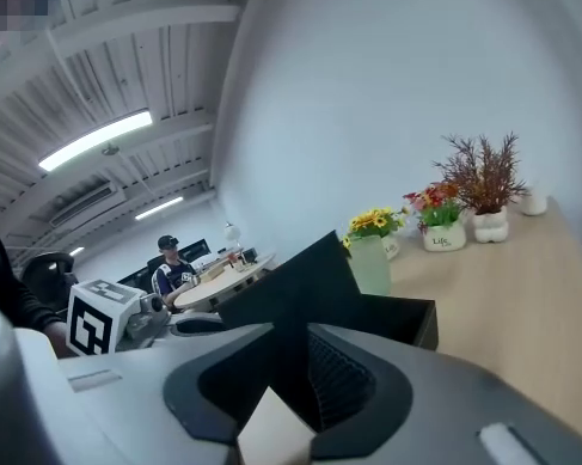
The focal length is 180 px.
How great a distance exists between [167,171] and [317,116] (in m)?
3.777

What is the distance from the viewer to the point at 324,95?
91.0cm

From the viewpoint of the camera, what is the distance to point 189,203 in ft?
14.311

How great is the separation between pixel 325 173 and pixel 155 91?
2.230 m

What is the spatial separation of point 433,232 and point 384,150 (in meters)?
0.563

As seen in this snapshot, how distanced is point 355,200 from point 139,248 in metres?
5.087

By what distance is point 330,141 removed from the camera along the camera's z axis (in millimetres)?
1049

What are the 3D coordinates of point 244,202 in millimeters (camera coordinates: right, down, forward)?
(-759, -488, 2875)

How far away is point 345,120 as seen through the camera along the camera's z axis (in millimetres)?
891

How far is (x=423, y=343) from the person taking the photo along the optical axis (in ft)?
0.548

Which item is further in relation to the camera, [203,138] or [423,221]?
[203,138]

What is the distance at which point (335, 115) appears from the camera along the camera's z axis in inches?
36.58

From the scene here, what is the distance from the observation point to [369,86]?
0.689m

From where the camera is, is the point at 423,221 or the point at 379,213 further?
the point at 379,213

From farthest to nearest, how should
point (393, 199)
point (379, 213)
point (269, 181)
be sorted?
point (269, 181) > point (393, 199) > point (379, 213)

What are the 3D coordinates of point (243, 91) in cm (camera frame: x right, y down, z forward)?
(-49.1, -143.1, 154.2)

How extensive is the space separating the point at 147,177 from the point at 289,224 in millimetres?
3495

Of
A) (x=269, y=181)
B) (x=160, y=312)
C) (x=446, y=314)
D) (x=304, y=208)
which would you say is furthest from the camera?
(x=269, y=181)

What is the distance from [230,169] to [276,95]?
1812 millimetres

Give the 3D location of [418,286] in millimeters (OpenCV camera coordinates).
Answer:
(296, 124, 354)

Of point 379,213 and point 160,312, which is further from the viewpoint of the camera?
point 379,213

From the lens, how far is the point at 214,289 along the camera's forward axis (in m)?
1.151

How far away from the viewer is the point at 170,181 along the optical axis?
3.469 metres
